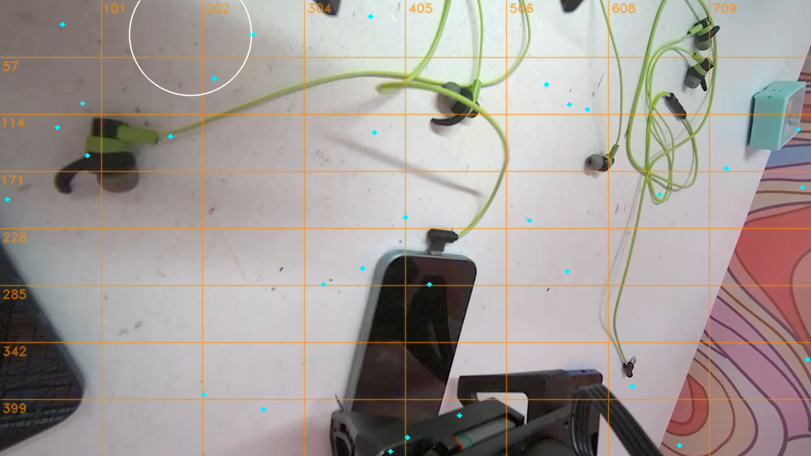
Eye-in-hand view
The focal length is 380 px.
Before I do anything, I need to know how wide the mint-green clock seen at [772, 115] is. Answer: 5.7 cm
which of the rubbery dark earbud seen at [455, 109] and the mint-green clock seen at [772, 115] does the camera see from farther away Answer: the mint-green clock
